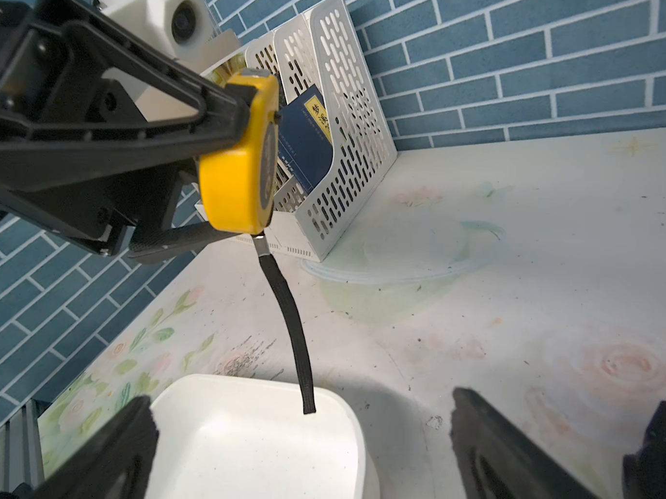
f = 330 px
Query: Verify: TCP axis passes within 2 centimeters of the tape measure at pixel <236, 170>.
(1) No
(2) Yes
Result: (1)
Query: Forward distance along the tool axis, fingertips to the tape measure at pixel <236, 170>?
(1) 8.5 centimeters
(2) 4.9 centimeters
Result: (2)
